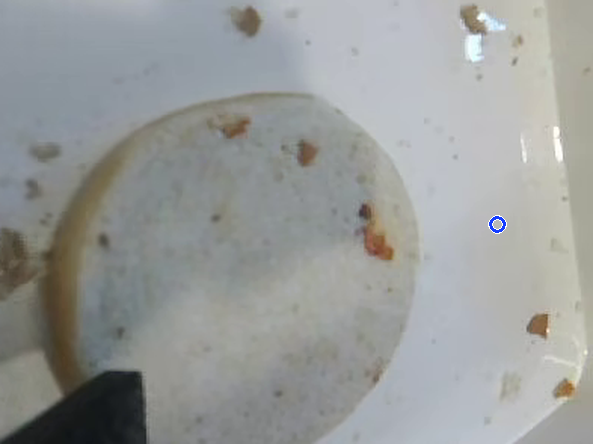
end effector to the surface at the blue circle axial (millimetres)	114
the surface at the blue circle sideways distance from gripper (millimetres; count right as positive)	37
